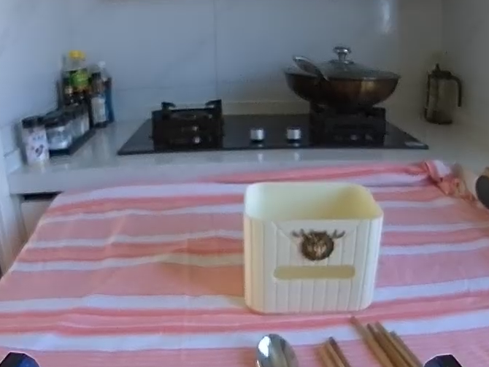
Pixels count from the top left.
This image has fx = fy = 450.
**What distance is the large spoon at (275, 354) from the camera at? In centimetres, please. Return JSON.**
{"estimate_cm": 44.3}

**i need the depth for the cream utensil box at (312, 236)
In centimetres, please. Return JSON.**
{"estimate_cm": 49.1}

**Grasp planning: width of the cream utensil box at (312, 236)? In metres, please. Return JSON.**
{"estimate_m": 0.155}

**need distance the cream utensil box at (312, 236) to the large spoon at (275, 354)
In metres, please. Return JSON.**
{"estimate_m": 0.136}

